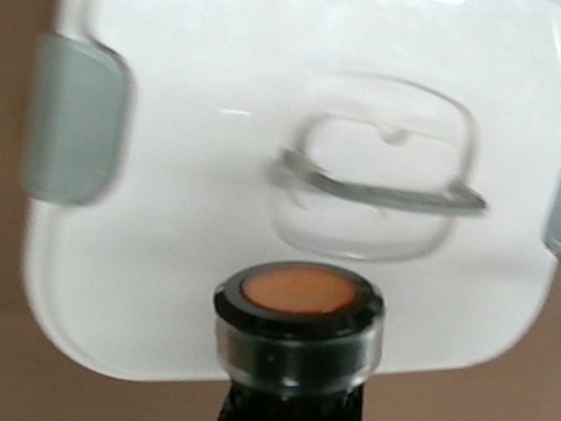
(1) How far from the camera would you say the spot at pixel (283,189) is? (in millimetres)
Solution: 332 millimetres.
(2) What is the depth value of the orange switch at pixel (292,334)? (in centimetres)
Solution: 12.2 centimetres.
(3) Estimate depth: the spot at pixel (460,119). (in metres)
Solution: 0.370 metres.
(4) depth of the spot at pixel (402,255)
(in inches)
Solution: 15.0 inches.
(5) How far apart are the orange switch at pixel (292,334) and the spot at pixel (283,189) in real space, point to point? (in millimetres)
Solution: 213 millimetres.
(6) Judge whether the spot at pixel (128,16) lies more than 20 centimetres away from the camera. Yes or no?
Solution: Yes.
